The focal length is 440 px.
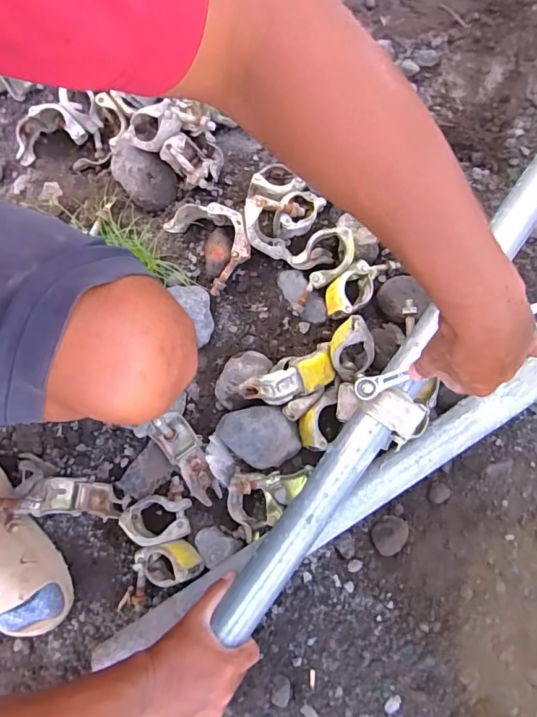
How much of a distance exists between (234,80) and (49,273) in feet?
0.575

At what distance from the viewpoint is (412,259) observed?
0.973ft

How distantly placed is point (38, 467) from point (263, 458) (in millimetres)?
314

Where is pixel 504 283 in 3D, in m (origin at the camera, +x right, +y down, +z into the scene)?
(0.165, -0.053, 0.310)

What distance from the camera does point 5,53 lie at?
18.0 cm

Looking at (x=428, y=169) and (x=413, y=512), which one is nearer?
(x=428, y=169)

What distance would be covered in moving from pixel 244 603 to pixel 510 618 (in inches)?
12.69

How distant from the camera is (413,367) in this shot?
18.34 inches

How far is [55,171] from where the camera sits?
0.721 metres

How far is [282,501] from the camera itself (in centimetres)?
55.6

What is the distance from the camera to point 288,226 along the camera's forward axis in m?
0.627

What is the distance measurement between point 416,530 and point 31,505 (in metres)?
0.478

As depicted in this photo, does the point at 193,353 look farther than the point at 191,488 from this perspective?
No

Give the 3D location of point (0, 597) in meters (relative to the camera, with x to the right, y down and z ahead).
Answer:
(-0.333, 0.296, 0.549)

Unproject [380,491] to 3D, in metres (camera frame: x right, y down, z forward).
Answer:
(0.134, 0.161, 0.534)

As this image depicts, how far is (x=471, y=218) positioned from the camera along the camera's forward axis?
0.277 metres

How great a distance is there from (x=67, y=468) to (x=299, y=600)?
14.03 inches

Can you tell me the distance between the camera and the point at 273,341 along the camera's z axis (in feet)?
2.123

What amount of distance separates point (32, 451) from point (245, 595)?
365mm

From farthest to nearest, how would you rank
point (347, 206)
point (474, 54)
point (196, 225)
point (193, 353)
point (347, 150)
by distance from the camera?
point (474, 54), point (196, 225), point (193, 353), point (347, 206), point (347, 150)

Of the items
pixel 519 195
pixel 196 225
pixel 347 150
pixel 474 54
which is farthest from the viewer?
pixel 474 54

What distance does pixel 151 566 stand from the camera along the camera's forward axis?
0.583 metres

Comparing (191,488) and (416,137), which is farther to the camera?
(191,488)
